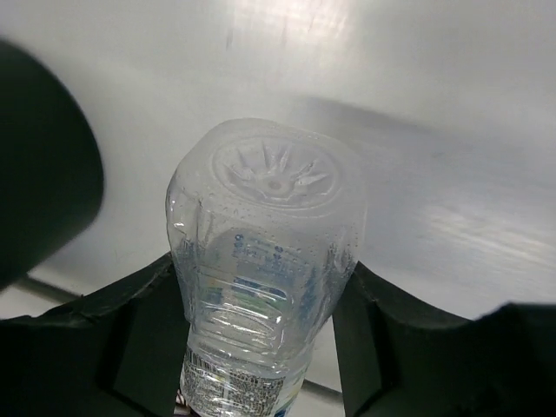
<question>What's the distance from the claw tips to the bottle, in mm?</question>
<answer>23</answer>
